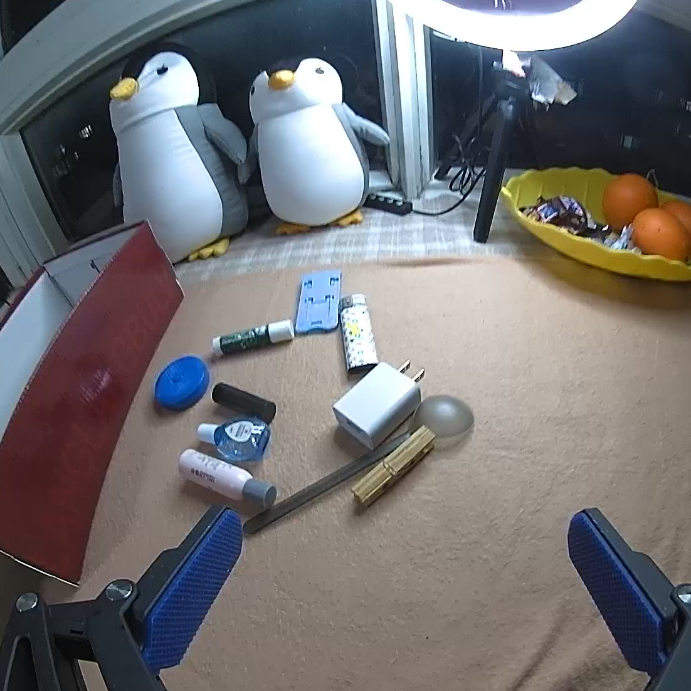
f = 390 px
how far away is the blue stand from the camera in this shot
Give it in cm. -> 32.8
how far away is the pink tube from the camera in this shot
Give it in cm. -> 21.8
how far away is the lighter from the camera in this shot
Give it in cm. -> 29.4
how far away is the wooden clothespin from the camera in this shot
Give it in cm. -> 22.4
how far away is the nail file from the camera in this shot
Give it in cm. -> 22.8
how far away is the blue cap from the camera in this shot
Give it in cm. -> 27.4
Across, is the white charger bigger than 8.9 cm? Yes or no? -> no
